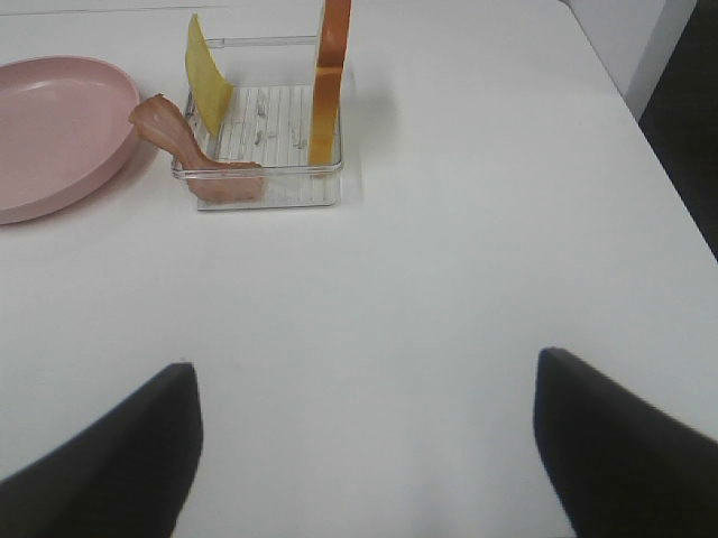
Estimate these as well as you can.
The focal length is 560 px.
<question>As seen in the photo, which lies farther from the camera: the surface at (357, 392) or the surface at (449, 82)?</question>
<answer>the surface at (449, 82)</answer>
<question>depth from camera for the surface at (76, 504)</question>
<answer>7.1 cm</answer>
<question>Tell me how far it is between the surface at (376, 378) and the surface at (502, 367).</question>
<answer>8.4 cm</answer>
<question>Give me the range from the camera to the surface at (56, 506).</question>
<answer>6.9 cm</answer>
<question>camera distance: the surface at (376, 378) less than the surface at (677, 425)? Yes or no?</question>
<answer>no</answer>
<question>Give the depth of the surface at (502, 367) relative to the camera.</question>
<answer>37.3 cm</answer>
<question>Work out how far the surface at (56, 506) is from the surface at (449, 82).</question>
<answer>55.7 cm</answer>
